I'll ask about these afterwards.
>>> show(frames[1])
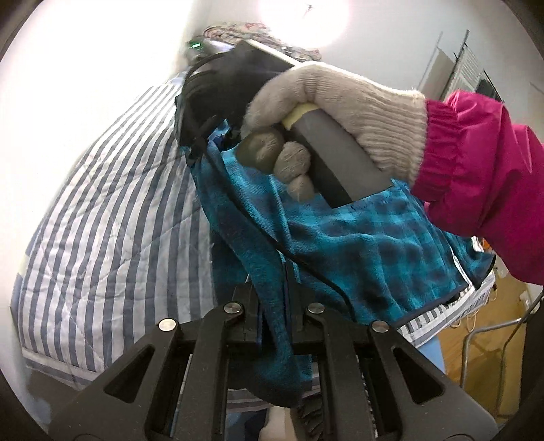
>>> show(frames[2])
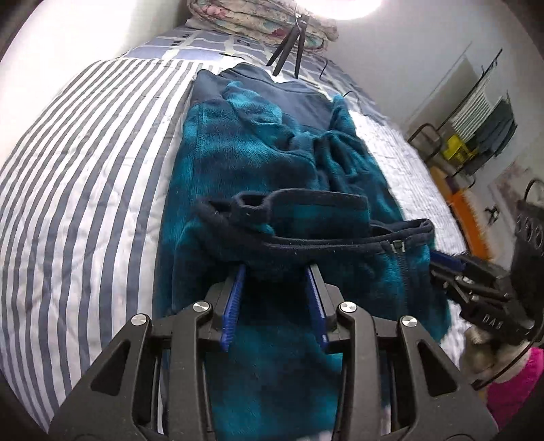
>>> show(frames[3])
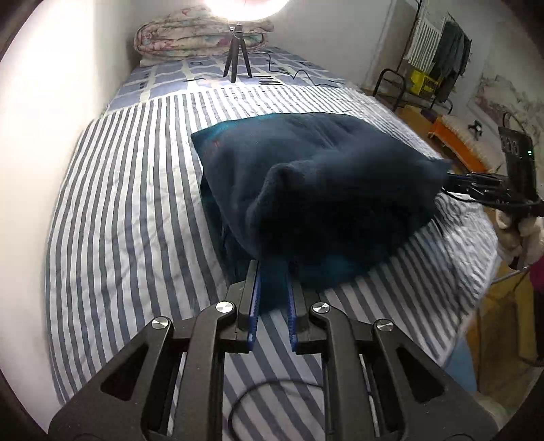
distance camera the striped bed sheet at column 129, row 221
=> ~8.9 inches
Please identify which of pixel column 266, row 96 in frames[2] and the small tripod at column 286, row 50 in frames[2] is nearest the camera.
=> pixel column 266, row 96 in frames[2]
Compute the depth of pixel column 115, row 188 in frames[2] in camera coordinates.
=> ~6.0 inches
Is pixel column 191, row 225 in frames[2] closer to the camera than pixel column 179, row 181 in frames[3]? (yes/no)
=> yes
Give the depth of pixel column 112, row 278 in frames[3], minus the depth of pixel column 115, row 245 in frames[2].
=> 2.1 inches
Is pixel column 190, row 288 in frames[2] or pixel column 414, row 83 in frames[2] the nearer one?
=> pixel column 190, row 288 in frames[2]
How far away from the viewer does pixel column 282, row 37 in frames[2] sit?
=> ~29.8 inches
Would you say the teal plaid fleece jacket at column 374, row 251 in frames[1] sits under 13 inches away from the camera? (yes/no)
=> yes
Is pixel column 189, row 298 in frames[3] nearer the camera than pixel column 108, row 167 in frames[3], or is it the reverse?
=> pixel column 189, row 298 in frames[3]
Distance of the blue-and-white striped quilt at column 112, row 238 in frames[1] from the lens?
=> ~7.3 inches
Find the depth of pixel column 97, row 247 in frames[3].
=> ~7.8 inches
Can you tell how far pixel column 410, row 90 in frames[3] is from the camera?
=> ~66.0 inches
